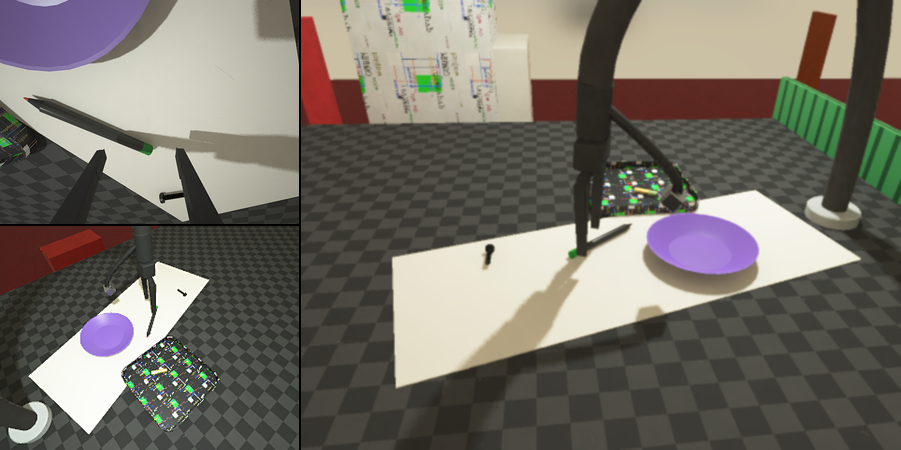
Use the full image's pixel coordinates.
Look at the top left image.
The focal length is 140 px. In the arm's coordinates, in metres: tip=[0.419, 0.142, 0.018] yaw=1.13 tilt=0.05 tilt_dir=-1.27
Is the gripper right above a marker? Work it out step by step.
Marker: at (90, 125)
Where the gripper would land: (142, 131)
Gap right in the picture ≈ -0.053 m
Gap up in the picture ≈ 0.018 m
Picture right, in the arm's axes = (cos(yaw), sin(yaw)) = (cos(1.13), sin(1.13)) = (0.427, 0.904)
Picture up, in the arm's axes = (-sin(yaw), cos(yaw)) = (-0.904, 0.427)
Move = gap right * picture right + gap up * picture up = -0.053 * (0.427, 0.904) + 0.018 * (-0.904, 0.427) = (-0.039, -0.040) m
Goal = tip + move = (0.419, 0.142) + (-0.039, -0.040) = (0.380, 0.102) m
Distance to move = sqrt((-0.039)^2 + (-0.040)^2) = 0.056 m
Lined up (within 0.02 m)? 0.056 >= 0.02, so no
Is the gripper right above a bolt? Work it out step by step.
Bolt: at (170, 196)
Where the gripper would land: (142, 131)
Gap right in the picture ≈ 0.039 m
Gap up in the picture ≈ -0.142 m
Picture right, in the arm's axes = (cos(yaw), sin(yaw)) = (cos(1.13), sin(1.13)) = (0.427, 0.904)
Picture up, in the arm's axes = (-sin(yaw), cos(yaw)) = (-0.904, 0.427)
Move = gap right * picture right + gap up * picture up = 0.039 * (0.427, 0.904) + (-0.142) * (-0.904, 0.427) = (0.145, -0.025) m
Goal = tip + move = (0.419, 0.142) + (0.145, -0.025) = (0.564, 0.117) m
Distance to move = sqrt(0.145^2 + (-0.025)^2) = 0.147 m
Lined up (within 0.02 m)? 0.147 >= 0.02, so no
